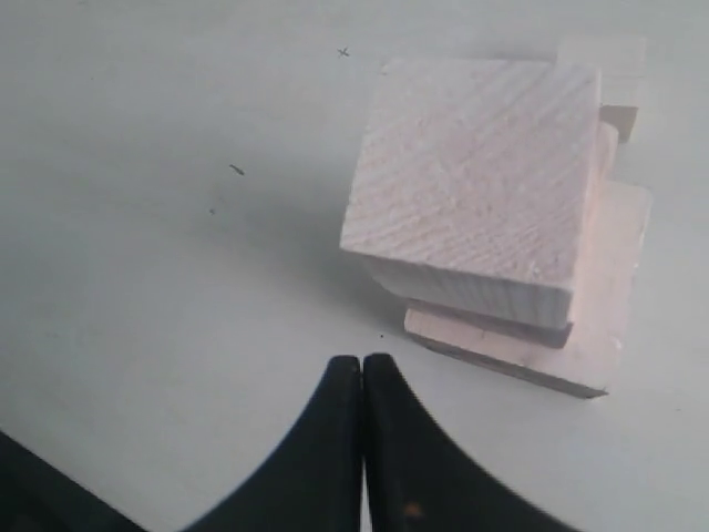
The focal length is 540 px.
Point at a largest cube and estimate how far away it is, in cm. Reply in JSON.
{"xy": [471, 205], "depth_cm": 11.5}
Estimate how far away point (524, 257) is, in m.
0.108
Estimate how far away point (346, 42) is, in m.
0.376
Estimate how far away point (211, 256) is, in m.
0.359
